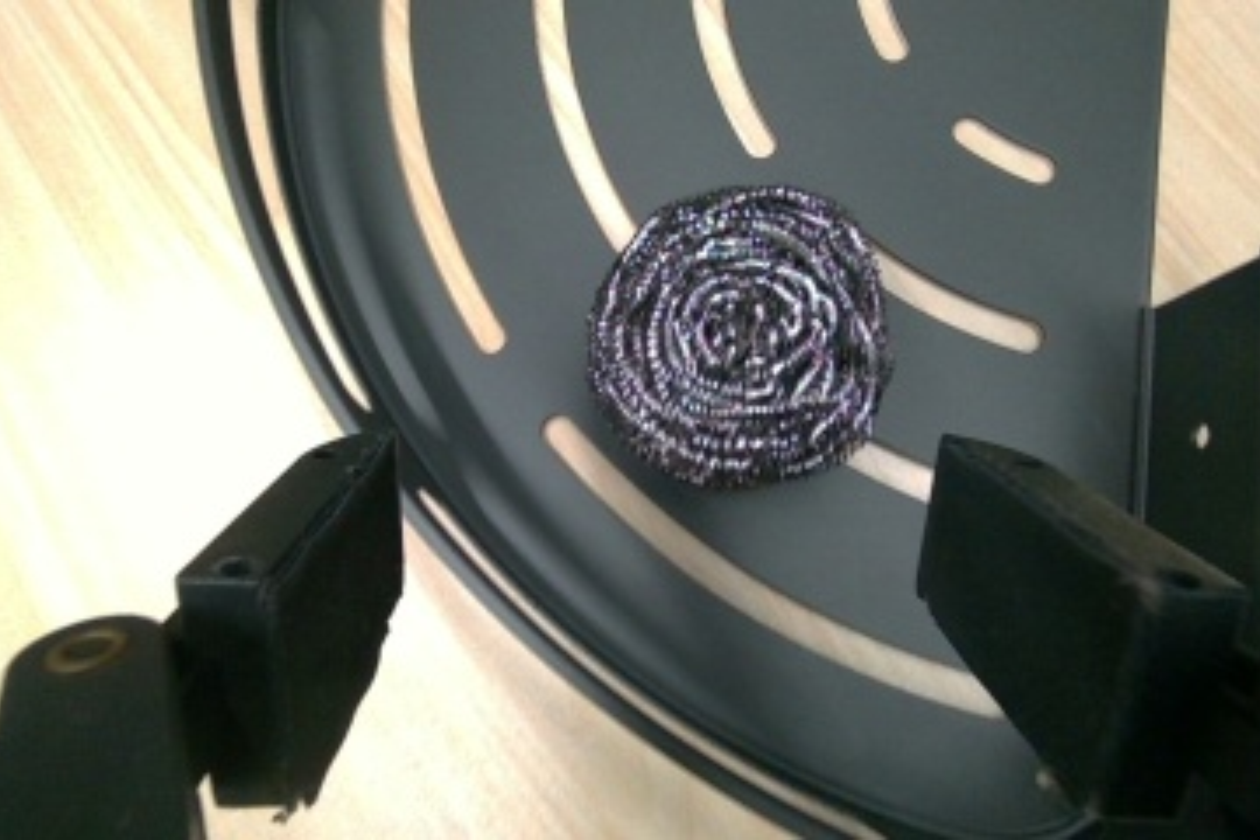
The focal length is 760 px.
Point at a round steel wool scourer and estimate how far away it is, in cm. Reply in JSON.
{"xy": [740, 358], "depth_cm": 13.7}
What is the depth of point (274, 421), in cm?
18.4
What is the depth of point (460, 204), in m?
0.187
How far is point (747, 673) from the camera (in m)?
0.168
